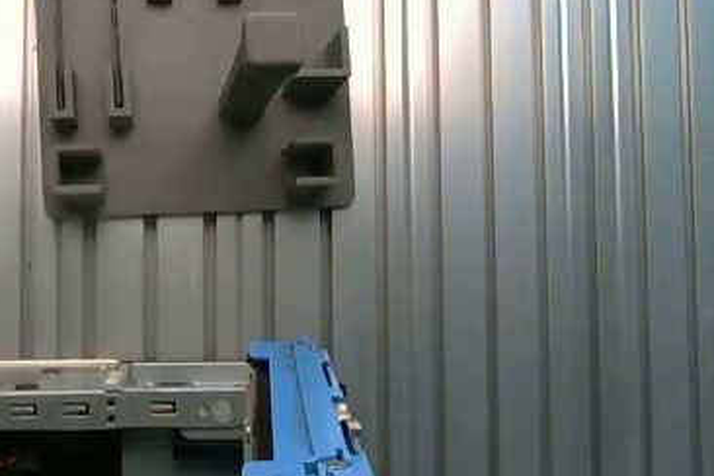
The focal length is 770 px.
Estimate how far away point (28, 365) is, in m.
0.457
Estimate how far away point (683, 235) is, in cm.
57.3
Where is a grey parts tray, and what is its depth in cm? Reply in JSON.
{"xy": [194, 47], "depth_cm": 51.8}
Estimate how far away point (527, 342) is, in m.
0.551
